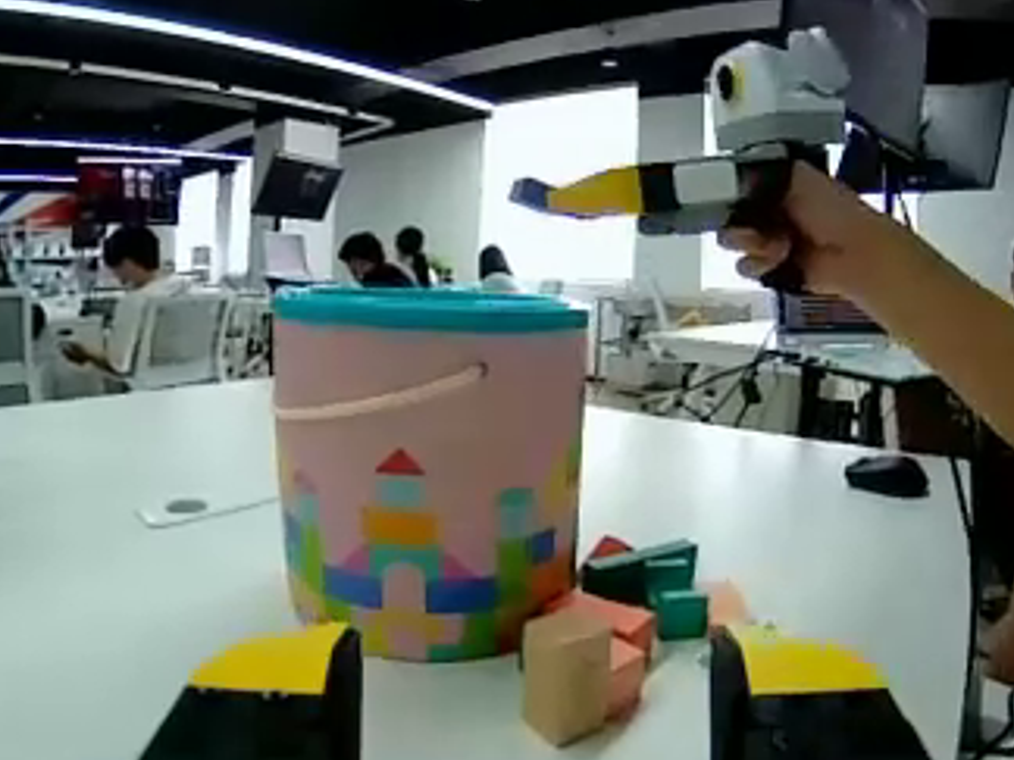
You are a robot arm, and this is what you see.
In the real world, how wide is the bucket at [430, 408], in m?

Approx. 0.172 m.

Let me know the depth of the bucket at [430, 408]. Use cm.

Approx. 32.5 cm.

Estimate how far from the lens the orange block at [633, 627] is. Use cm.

Approx. 33.7 cm.

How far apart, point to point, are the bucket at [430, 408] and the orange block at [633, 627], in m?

Approx. 0.165 m.

